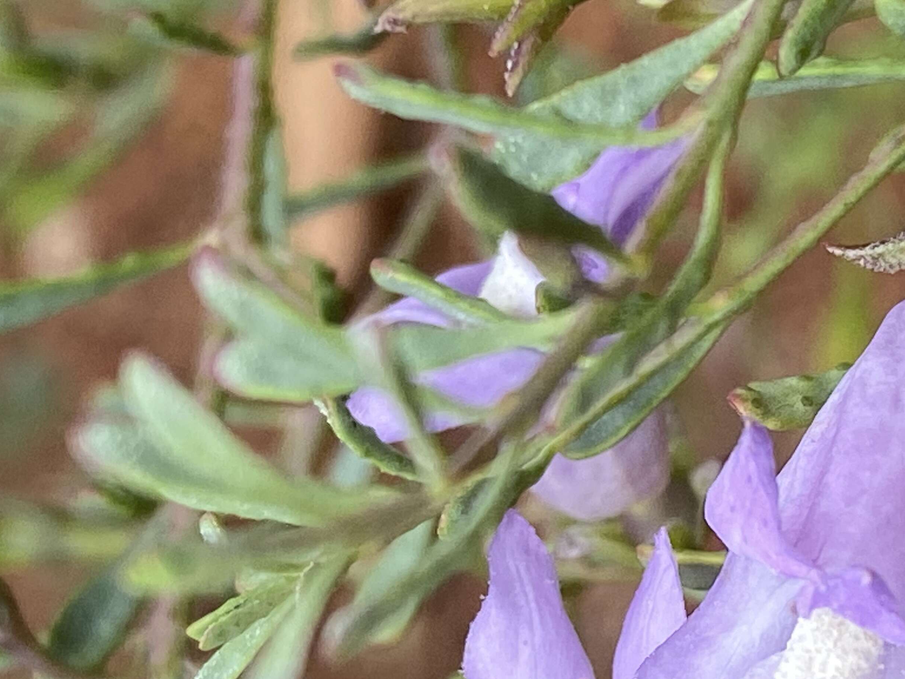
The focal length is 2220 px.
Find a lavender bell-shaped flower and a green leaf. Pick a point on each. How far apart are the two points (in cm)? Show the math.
Lavender bell-shaped flower: pixel (861, 601), depth: about 7.1 cm
Green leaf: pixel (480, 111), depth: about 7.7 cm
Gap across the image: about 2.1 cm
Depth gap = 7.7 - 7.1 = 0.6 cm
Total distance = sqrt(gap across the image^2 + depth gap^2) = sqrt(2.1^2 + 0.6^2) = 2.2 cm
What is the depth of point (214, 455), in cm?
6.5
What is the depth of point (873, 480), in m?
0.075
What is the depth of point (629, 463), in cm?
9.6
